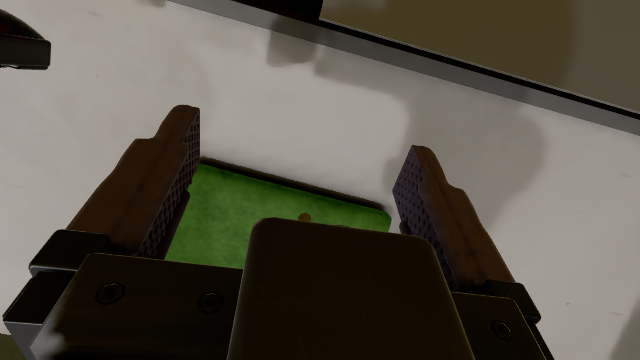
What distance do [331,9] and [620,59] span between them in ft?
0.557

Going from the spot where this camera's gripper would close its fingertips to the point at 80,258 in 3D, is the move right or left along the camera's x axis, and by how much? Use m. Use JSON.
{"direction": "left", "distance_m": 0.046}

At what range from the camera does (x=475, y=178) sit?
28.3cm

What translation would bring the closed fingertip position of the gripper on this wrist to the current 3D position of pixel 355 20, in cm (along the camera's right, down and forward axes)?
(2.6, -7.4, 2.9)

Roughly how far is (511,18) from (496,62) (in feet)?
0.079

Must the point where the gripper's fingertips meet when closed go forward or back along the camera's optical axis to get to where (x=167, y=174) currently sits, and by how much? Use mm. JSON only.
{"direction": "back", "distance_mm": 51}

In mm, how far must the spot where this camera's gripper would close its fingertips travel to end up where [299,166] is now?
124

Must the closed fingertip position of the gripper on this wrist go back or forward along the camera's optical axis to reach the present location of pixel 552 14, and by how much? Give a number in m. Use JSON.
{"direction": "forward", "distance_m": 0.035}

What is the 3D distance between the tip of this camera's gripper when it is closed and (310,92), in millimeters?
104

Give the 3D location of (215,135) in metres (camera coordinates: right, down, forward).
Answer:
(-0.081, -0.035, 0.269)

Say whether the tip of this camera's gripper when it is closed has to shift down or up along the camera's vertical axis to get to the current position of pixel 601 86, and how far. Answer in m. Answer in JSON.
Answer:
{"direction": "up", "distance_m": 0.042}

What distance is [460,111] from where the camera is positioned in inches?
9.97

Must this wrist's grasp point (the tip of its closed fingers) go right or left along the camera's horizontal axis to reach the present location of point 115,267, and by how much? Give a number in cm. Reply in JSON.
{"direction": "left", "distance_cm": 3.3}

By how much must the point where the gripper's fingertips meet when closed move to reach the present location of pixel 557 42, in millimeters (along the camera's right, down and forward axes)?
(141, -65, 38)

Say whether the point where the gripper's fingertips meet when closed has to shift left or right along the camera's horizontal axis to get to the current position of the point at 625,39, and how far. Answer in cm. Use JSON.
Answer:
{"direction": "right", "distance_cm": 18.2}

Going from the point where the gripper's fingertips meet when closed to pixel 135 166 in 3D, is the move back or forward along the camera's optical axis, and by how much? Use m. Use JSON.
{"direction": "back", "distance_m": 0.053}

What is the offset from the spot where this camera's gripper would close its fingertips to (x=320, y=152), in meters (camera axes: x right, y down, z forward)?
(0.007, -0.009, 0.116)

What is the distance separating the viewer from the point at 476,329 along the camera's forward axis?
7.3 centimetres

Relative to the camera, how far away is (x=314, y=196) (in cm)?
28.1
